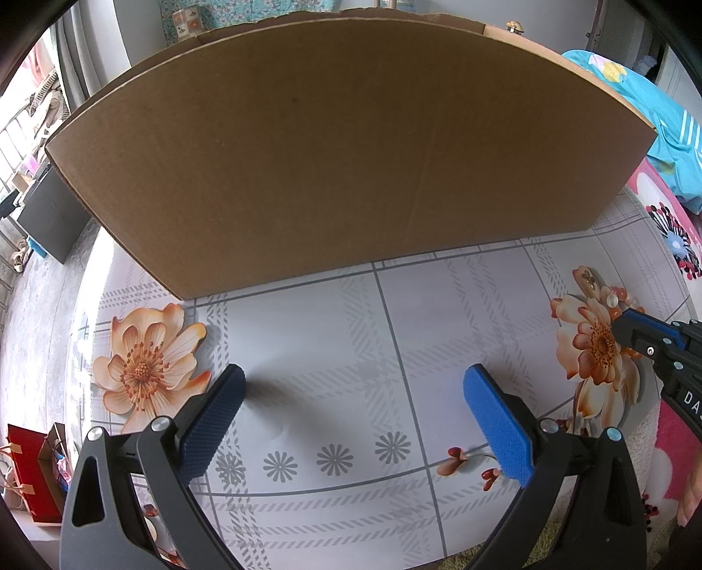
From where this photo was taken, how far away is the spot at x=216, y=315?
5.0in or so.
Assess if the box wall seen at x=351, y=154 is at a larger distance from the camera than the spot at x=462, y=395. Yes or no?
No.
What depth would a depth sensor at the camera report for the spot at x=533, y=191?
About 4.0in from the camera.
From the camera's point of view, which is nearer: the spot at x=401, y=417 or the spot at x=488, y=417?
The spot at x=488, y=417 sits closer.
